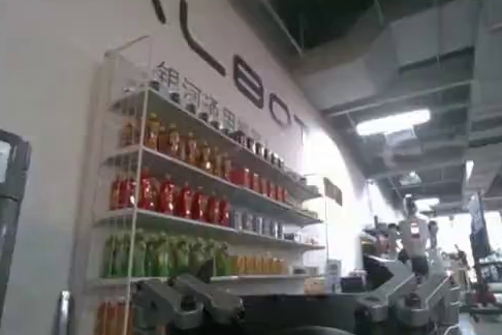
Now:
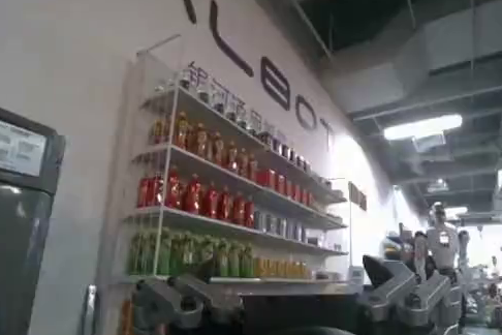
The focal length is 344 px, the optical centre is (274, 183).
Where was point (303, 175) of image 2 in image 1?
[277, 172]
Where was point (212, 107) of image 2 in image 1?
[184, 107]
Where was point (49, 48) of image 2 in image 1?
[10, 49]
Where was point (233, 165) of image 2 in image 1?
[207, 165]
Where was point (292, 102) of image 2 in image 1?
[266, 100]
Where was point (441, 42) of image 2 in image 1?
[408, 40]
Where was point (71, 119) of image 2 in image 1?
[37, 123]
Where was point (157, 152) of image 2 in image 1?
[128, 154]
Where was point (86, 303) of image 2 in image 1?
[59, 309]
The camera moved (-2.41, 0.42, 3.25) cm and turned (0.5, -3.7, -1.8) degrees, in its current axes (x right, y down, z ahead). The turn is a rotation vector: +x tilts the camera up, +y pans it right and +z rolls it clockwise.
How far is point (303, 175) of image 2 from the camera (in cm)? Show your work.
Match in image 1: (277, 172)
Lens distortion: small
Corrected for the turn = (277, 172) rotated by (-0.5, 3.7, 1.8) degrees = (300, 175)
Disparity in x = 300 - 303 = -3 px, too small to triangulate
Depth by eye ≈ 303.3 cm
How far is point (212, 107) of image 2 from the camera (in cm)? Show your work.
Match in image 1: (184, 107)
Lens distortion: small
Corrected for the turn = (184, 107) rotated by (-0.5, 3.7, 1.8) degrees = (210, 109)
Disparity in x = 210 - 212 = -2 px, too small to triangulate
Depth by eye ≈ 200.1 cm
